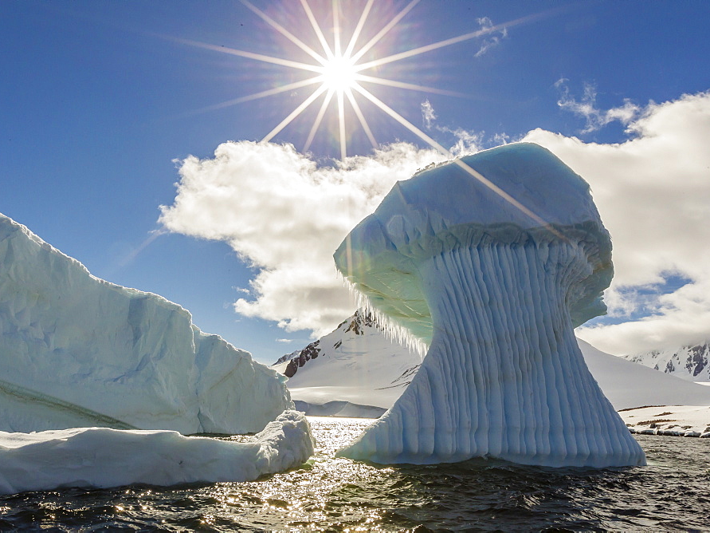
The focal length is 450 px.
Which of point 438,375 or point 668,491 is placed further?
point 438,375

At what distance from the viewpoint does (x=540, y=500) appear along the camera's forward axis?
7120 millimetres

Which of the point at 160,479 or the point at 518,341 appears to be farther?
the point at 518,341

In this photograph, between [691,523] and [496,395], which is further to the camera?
[496,395]

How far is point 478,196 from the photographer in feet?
40.7

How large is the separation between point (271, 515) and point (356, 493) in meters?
1.72

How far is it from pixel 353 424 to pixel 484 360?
24.8 metres

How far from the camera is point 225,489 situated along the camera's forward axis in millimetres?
7337

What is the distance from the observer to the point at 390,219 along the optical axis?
41.8ft

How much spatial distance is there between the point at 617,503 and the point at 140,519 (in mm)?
6935

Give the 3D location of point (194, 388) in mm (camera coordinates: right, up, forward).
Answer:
(-7159, -5443, 20178)

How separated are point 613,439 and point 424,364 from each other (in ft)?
16.1

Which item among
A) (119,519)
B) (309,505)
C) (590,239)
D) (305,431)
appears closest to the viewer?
(119,519)

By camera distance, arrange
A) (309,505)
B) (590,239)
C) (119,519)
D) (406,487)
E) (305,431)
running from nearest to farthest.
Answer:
(119,519)
(309,505)
(406,487)
(305,431)
(590,239)

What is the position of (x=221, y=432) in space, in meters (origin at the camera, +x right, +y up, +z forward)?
(-6.17, -7.72, 20.94)

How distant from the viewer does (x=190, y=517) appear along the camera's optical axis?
224 inches

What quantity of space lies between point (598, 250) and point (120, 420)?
55.7 ft

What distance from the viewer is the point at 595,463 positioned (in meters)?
10.8

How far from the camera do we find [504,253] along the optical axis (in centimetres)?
1240

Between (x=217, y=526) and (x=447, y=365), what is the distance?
7.16 m

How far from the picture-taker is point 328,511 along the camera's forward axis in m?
6.10

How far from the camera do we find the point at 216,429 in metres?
20.7

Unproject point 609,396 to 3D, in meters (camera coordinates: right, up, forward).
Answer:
(29.49, -14.98, 52.81)
